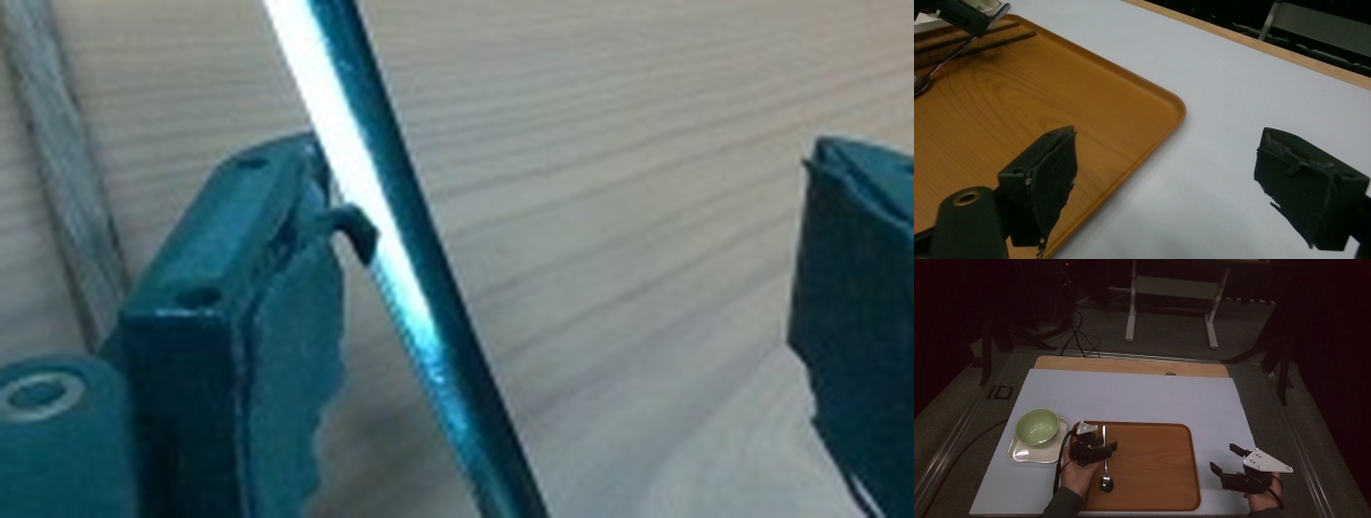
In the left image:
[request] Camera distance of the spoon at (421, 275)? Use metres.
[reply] Approx. 0.087 metres
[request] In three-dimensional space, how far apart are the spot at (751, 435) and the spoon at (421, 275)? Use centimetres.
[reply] Approx. 8.3 centimetres
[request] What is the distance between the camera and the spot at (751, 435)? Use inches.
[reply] Approx. 6.0 inches
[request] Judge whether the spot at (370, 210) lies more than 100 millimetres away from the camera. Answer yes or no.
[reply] No
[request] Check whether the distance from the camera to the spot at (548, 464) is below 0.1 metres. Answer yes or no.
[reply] No
